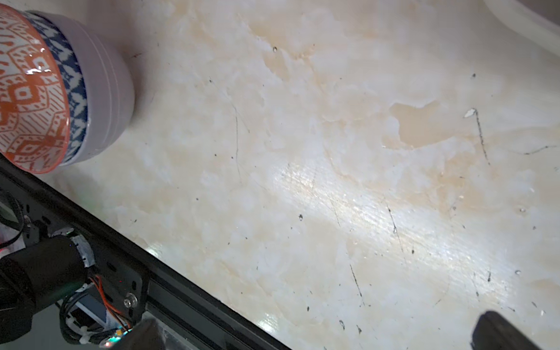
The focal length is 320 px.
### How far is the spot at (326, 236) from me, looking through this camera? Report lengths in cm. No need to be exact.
About 26 centimetres from the camera.

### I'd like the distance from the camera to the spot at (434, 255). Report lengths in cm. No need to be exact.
It's about 22 centimetres away.

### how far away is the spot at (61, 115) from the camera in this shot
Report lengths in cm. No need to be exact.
32 centimetres.

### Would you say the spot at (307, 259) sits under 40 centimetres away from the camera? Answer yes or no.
Yes.

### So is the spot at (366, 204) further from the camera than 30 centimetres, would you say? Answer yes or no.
No.

